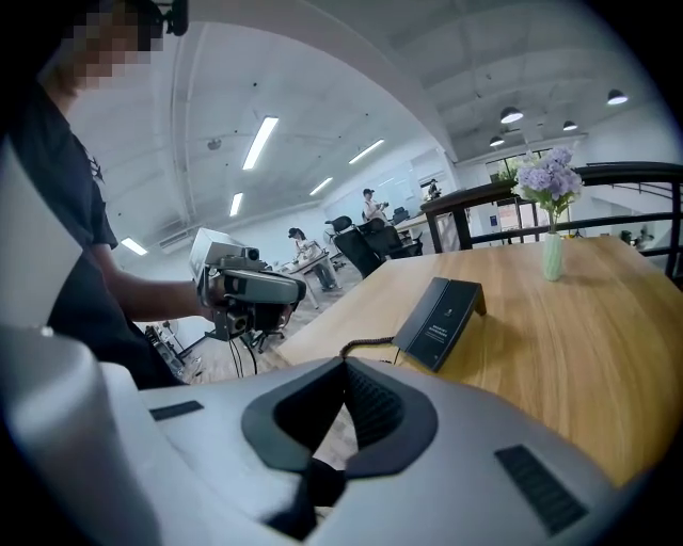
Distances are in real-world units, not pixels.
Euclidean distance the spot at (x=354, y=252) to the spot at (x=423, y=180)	4.16 meters
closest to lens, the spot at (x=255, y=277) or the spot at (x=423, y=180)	the spot at (x=255, y=277)
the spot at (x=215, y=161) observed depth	2.44 meters
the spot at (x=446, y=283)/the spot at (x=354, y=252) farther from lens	the spot at (x=354, y=252)
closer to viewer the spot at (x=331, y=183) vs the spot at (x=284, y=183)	the spot at (x=284, y=183)
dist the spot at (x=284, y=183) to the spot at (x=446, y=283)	5.59 meters
